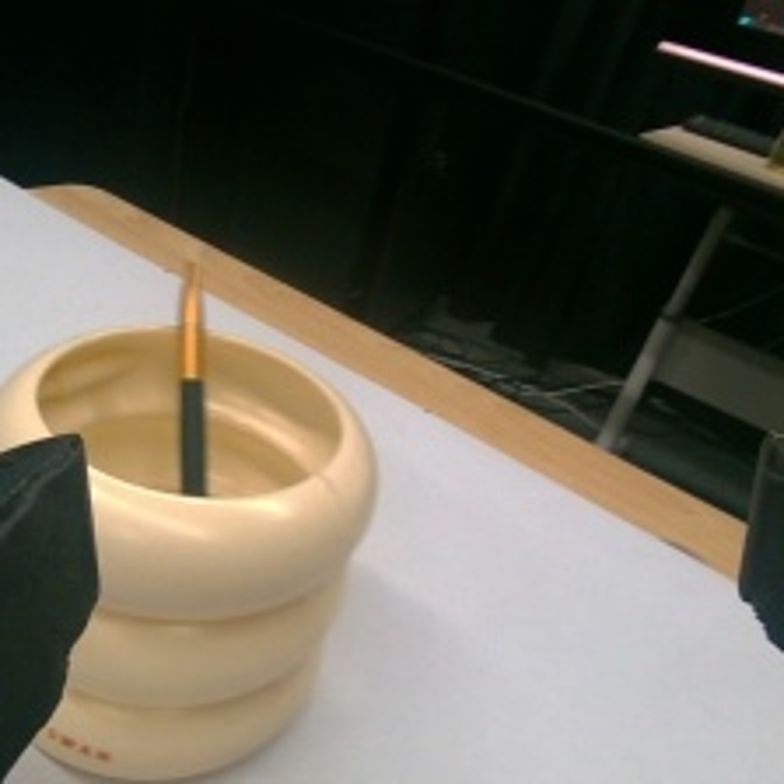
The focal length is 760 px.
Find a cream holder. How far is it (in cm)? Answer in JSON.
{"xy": [194, 673], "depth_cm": 18.5}
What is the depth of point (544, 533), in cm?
36.2
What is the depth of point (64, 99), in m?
1.27
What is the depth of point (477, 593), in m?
0.32
